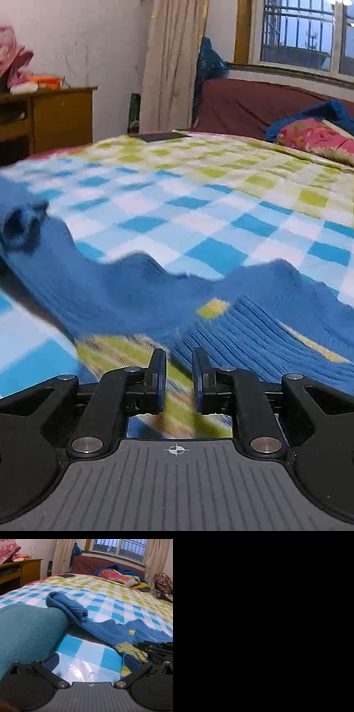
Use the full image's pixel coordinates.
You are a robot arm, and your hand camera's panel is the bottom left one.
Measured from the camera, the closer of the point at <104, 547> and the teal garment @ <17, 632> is the teal garment @ <17, 632>.
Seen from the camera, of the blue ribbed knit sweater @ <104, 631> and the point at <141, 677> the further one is the blue ribbed knit sweater @ <104, 631>.
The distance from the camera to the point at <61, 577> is 35.3 inches.
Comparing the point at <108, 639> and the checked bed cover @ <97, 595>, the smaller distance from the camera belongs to the point at <108, 639>.
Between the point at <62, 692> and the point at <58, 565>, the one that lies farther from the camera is the point at <58, 565>.
